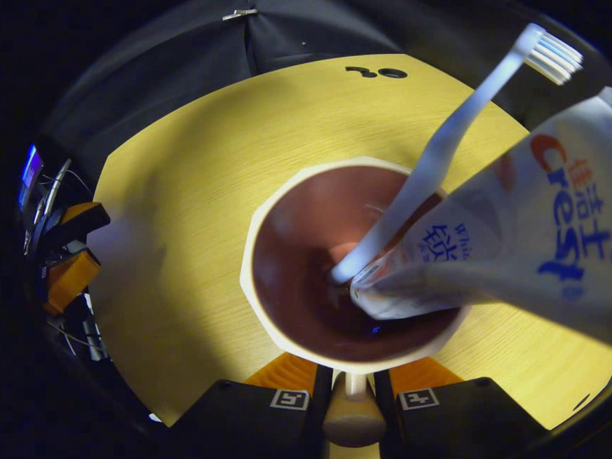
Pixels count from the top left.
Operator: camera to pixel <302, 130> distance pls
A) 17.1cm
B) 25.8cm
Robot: B)
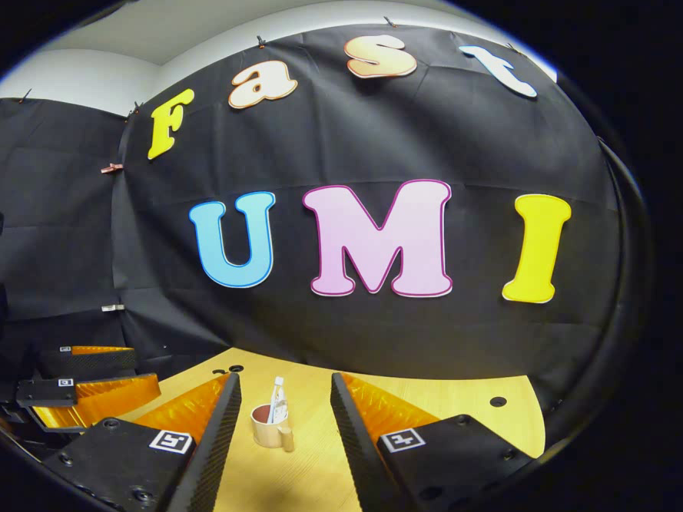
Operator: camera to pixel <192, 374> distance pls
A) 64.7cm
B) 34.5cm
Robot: A)
